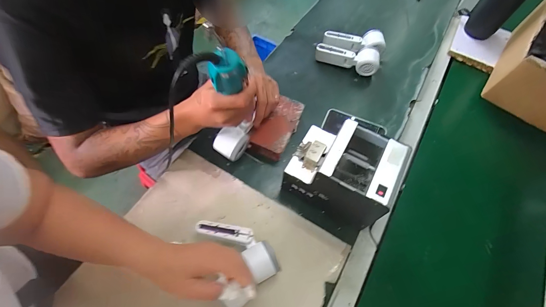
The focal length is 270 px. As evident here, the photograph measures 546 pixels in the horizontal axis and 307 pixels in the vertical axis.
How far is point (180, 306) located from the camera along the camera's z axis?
465 mm

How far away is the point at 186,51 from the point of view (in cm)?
65.6

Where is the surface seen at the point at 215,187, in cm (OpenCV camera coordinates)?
(-11.7, 7.0, 54.9)

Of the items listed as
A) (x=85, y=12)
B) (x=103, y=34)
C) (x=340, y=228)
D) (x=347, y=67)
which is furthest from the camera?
(x=347, y=67)

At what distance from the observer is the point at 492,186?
2.638 ft

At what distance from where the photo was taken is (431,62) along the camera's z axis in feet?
2.42

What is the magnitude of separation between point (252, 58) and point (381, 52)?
1.207 ft

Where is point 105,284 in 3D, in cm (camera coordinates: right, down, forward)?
(-29.0, 22.7, 46.2)

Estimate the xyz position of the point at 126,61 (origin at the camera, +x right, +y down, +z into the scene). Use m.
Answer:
(-0.278, -0.174, 0.506)

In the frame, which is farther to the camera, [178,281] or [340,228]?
[340,228]

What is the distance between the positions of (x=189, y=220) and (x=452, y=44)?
871 millimetres

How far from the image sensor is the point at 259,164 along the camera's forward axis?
58.8 cm

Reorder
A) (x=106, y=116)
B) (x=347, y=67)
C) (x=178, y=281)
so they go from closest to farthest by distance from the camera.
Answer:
(x=178, y=281) < (x=106, y=116) < (x=347, y=67)

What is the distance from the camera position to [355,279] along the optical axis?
483 mm

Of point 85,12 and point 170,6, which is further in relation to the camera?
point 170,6

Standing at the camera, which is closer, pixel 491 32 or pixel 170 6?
pixel 170 6

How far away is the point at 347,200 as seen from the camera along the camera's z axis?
1.696 ft

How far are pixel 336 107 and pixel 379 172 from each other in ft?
0.89

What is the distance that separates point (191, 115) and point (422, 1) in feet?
2.86

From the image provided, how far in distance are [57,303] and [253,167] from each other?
0.41 meters

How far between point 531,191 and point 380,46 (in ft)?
1.88

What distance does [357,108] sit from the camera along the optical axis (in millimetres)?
652

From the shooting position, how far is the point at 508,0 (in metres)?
0.70
